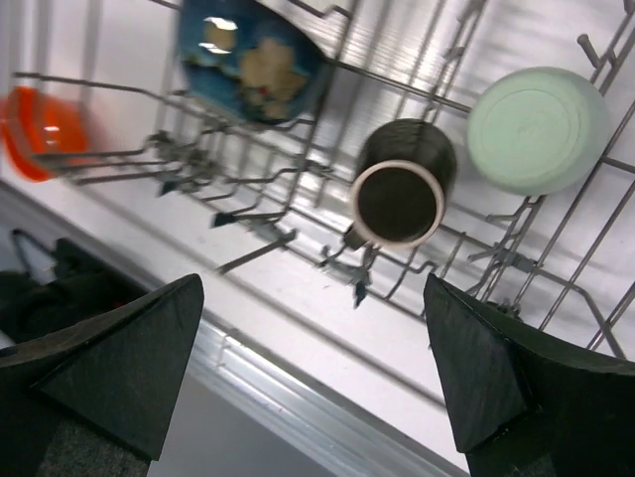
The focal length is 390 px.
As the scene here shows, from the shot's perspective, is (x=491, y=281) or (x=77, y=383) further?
(x=491, y=281)

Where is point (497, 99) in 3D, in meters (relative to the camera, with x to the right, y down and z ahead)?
(0.081, -0.064, 0.182)

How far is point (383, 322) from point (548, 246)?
16.6cm

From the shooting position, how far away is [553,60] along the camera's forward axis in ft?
0.919

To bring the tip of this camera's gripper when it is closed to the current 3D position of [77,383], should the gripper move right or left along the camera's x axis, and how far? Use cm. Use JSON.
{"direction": "left", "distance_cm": 4.4}

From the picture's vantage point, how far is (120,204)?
506mm

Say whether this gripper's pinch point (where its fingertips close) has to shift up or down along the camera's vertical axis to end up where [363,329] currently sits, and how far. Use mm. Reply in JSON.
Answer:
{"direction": "down", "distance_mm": 78}

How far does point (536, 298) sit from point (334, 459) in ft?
0.984

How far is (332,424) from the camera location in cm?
44.8

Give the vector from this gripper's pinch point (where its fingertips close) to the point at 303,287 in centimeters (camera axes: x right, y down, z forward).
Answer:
(-1.8, 3.7, 27.3)

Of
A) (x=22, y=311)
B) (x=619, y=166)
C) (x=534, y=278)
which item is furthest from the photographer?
(x=22, y=311)

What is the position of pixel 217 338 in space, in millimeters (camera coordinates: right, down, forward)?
(-135, 128, 489)

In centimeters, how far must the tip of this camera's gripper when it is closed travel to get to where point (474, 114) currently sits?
11.8

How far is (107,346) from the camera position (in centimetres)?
8.7

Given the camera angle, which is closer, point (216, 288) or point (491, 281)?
point (491, 281)

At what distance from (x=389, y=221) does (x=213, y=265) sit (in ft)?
1.014

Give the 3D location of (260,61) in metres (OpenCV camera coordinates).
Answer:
(-0.041, -0.111, 0.247)

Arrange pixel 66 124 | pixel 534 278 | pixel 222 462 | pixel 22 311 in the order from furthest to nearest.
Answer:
1. pixel 222 462
2. pixel 66 124
3. pixel 22 311
4. pixel 534 278

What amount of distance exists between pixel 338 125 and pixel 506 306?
0.212 m

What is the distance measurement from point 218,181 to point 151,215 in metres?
0.119

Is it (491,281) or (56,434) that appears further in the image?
(491,281)

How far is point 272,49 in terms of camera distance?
0.245 m

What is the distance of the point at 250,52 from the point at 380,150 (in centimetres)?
10.7

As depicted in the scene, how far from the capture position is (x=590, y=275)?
0.311m

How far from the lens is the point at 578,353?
77 mm

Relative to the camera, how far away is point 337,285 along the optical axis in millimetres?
405

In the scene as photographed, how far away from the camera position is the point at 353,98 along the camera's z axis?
34.1cm
